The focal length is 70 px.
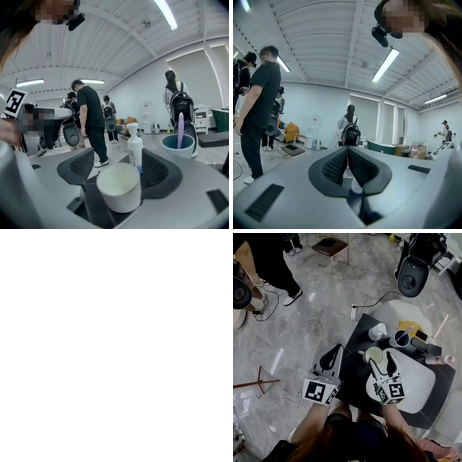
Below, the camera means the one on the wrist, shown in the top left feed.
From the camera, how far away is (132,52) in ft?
6.230

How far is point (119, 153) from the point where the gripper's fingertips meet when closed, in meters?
1.996

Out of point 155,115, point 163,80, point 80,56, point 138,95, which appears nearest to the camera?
point 80,56

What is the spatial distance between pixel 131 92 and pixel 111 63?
1.770 metres

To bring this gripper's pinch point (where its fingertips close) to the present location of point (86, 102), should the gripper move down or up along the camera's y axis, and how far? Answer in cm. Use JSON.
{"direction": "up", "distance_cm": 25.2}

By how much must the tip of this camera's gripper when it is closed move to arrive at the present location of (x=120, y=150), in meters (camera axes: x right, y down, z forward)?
(0.183, 1.058, 1.797)

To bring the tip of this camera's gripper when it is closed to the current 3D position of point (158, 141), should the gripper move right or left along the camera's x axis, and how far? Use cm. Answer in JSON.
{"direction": "right", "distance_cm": 141.1}

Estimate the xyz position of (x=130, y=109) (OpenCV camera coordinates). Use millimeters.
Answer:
(891, -264, 3716)

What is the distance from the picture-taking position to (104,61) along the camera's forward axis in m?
2.216

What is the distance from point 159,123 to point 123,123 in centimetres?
216.0

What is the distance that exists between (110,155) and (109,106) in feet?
5.176

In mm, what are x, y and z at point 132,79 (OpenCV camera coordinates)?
(936, -1810, 3221)

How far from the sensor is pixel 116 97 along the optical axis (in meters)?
4.418

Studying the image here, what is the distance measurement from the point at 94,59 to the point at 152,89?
259.3 centimetres

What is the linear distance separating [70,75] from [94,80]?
46.37 inches

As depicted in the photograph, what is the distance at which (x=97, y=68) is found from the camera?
2.535 m

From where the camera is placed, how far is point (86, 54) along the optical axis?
1.686m

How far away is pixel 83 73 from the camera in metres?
2.416

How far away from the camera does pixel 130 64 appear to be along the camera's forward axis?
2613 mm

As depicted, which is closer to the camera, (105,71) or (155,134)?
(155,134)

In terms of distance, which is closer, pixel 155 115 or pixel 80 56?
pixel 80 56

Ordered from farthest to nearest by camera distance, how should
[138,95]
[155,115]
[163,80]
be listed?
[138,95]
[155,115]
[163,80]

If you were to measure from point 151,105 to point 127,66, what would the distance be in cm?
211.9

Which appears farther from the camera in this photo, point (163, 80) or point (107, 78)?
point (107, 78)

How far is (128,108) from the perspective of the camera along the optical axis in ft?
12.566

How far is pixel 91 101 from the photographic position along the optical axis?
42.77 inches

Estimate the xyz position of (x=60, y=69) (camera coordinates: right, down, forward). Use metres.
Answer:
(-1.989, -1.630, 1.807)
